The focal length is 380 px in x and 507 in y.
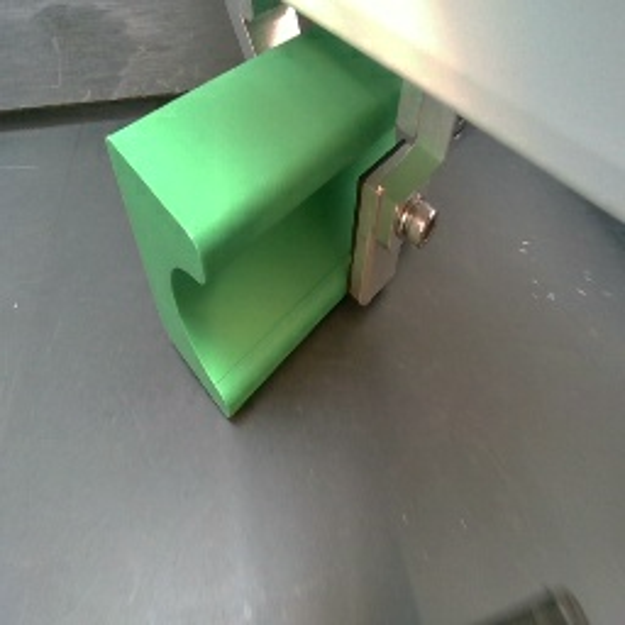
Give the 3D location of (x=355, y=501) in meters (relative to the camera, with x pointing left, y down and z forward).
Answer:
(-0.014, 0.040, 0.108)

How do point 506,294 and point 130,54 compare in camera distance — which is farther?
point 130,54

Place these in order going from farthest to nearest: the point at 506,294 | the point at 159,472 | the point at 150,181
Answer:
the point at 506,294
the point at 159,472
the point at 150,181

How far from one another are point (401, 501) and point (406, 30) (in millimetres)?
88

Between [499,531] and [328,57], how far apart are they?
0.112m

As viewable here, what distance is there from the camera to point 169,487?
0.360 ft

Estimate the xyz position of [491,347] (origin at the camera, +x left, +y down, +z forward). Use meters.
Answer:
(-0.066, 0.009, 0.135)

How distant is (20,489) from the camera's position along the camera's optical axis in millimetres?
109

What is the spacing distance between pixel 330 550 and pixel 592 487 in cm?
7.8

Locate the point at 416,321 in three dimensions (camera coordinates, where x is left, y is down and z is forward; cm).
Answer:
(-4.1, 0.2, 14.1)

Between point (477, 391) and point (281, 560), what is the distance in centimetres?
7.4

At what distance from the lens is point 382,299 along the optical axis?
0.478ft

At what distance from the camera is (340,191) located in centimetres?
14.3

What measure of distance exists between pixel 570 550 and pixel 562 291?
7.7 centimetres

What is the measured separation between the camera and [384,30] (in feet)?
0.245

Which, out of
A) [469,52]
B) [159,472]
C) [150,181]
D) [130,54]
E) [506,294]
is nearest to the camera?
[469,52]

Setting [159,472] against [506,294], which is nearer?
[159,472]

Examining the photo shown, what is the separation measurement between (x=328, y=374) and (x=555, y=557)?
2.89 inches

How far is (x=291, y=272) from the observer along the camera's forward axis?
5.12 inches

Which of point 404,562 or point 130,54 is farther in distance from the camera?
point 130,54

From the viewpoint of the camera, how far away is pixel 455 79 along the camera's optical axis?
68 mm

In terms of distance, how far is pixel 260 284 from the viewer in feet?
0.414

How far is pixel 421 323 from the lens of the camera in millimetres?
140
